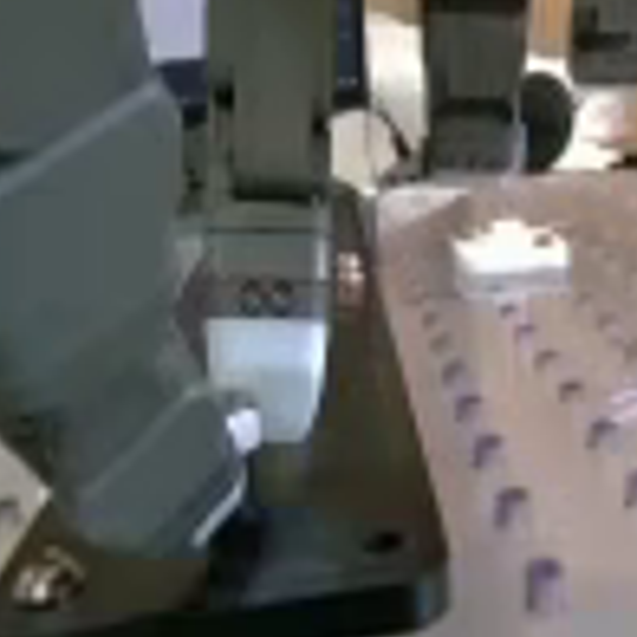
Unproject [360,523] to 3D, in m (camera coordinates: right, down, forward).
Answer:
(0.007, 0.025, 0.141)

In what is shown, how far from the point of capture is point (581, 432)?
183 millimetres

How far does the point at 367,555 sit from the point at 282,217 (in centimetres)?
5.7

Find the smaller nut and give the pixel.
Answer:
[243,425]

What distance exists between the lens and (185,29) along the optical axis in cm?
118.9

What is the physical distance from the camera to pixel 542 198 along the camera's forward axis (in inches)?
19.04

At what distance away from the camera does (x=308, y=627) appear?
12.5 centimetres

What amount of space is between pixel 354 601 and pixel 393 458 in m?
0.041

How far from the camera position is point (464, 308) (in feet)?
0.937

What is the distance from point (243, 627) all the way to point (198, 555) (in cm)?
1.6

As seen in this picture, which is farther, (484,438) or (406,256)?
(406,256)

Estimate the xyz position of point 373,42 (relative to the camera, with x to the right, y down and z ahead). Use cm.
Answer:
(7.7, -28.1, 123.1)

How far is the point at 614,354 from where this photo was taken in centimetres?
22.6

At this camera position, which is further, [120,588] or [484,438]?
[484,438]

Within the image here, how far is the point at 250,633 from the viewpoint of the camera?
125 millimetres

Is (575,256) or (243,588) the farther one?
(575,256)

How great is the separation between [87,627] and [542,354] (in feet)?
0.472

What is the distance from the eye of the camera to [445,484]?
0.562 feet
